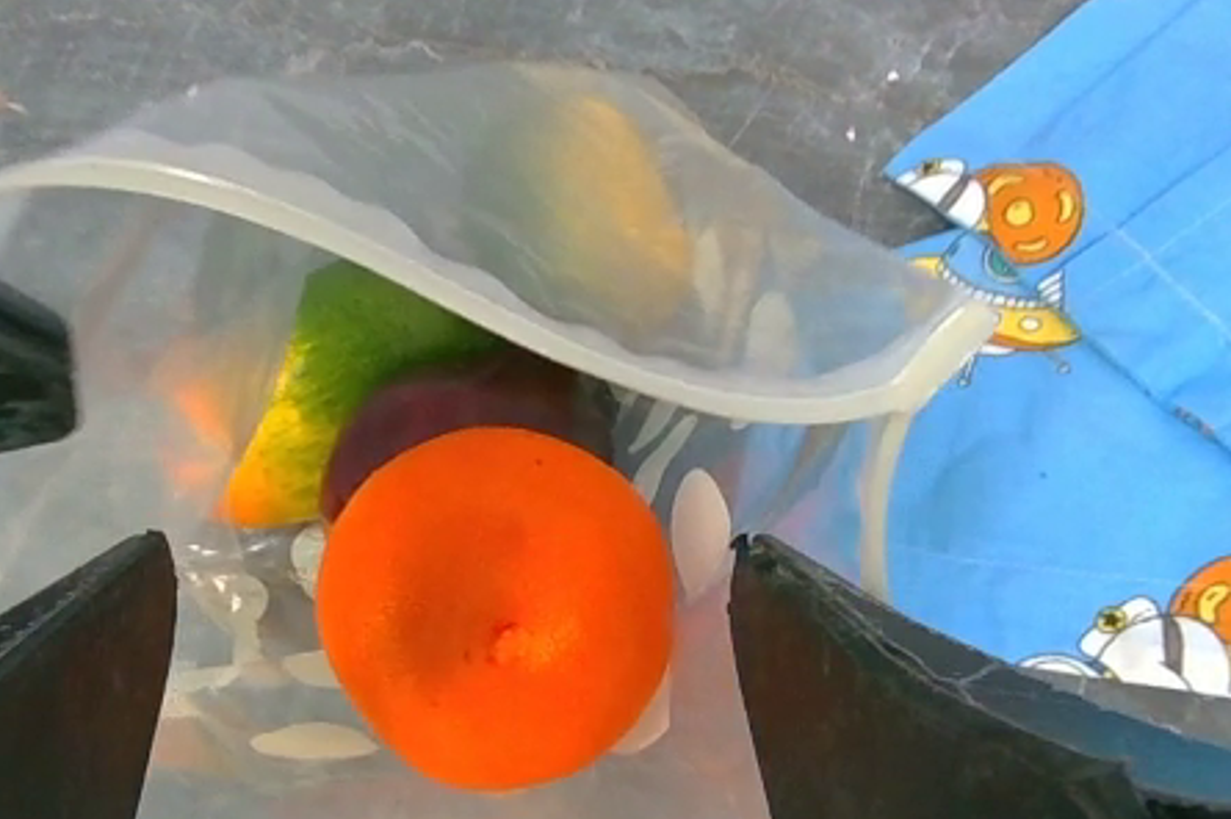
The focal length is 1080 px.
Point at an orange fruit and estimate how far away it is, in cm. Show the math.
Location: (496, 568)
Opposite edges: (400, 454), (600, 753)
Apparent size = √((600 - 400)² + (753 - 454)²) = 360 px
Physical size ≈ 7.5 cm
Distance = focal length · physical size / apparent size = 1080 · 7.5 / 360 = 22.5 cm
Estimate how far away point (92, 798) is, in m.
0.115
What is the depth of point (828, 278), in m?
0.320
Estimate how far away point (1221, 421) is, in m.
0.279
